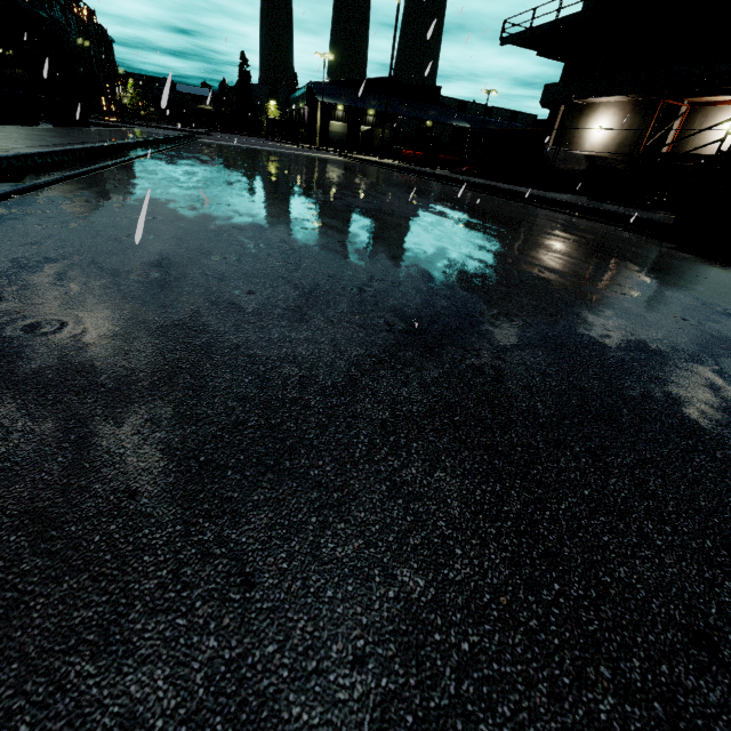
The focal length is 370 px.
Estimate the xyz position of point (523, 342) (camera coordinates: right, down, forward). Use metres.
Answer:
(0.94, -0.14, 2.16)

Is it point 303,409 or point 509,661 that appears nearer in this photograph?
point 509,661

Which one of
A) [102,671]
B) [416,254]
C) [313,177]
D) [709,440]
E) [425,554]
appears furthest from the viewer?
[313,177]

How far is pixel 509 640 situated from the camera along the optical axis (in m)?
0.79

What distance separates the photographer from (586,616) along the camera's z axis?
2.78 feet

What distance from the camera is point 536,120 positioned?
74250 millimetres

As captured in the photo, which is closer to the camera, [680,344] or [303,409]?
[303,409]

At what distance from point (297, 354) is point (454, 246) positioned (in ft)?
10.8

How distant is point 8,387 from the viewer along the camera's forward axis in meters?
1.28

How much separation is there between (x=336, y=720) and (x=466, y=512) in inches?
22.7

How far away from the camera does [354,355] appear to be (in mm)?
1774

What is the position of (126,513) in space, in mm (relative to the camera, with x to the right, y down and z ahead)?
(-608, 376, 929)

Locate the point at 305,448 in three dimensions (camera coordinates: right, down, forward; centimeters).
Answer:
(-20, 27, 120)

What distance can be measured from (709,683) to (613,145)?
88.3 ft

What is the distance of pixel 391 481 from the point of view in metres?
1.12

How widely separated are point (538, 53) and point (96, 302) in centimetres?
3343

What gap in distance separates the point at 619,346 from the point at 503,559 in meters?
1.92

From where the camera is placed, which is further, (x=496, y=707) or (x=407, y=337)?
(x=407, y=337)

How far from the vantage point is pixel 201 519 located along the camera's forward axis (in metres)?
0.94

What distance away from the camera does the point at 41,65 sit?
13453 mm

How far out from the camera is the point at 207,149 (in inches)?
650

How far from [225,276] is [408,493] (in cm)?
204

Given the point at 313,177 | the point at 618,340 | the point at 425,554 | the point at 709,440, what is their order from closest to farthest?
the point at 425,554 < the point at 709,440 < the point at 618,340 < the point at 313,177
